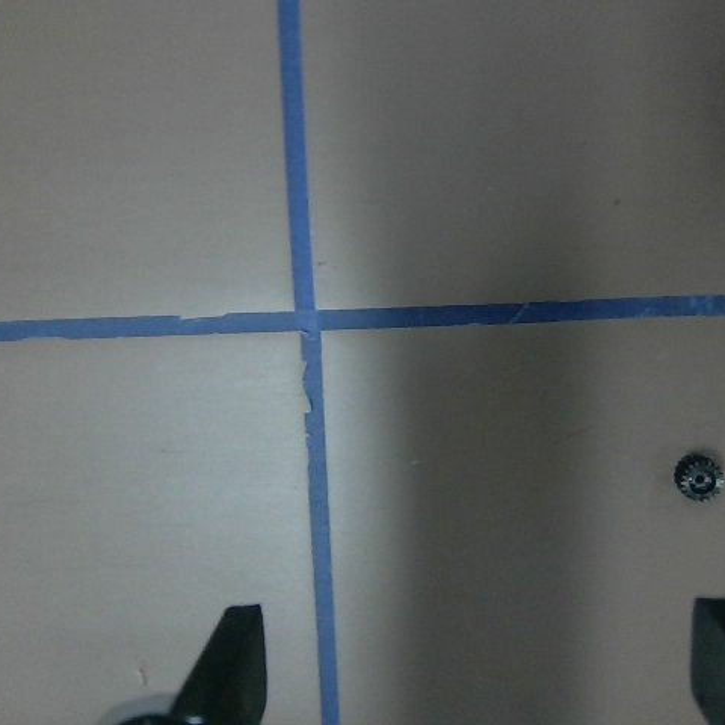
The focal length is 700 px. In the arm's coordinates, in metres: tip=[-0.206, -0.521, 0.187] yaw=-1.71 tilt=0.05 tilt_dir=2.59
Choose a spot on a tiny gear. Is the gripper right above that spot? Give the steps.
Tiny gear: pixel (698, 476)
Where the gripper would land: (454, 415)
Gap right in the picture ≈ 0.123 m
Gap up in the picture ≈ -0.032 m
Picture right, in the arm's axes = (cos(yaw), sin(yaw)) = (cos(-1.71), sin(-1.71)) = (-0.139, -0.990)
Picture up, in the arm's axes = (-sin(yaw), cos(yaw)) = (0.990, -0.139)
Move = gap right × picture right + gap up × picture up = 0.123 × (-0.139, -0.990) + (-0.032) × (0.990, -0.139) = (-0.049, -0.117) m
New position = tip + move = (-0.206, -0.521) + (-0.049, -0.117) = (-0.255, -0.638) m
Length of the move = √((-0.049)² + (-0.117)²) = 0.127 m
Lined up (within 0.02 m)? 0.127 ≥ 0.02, so no
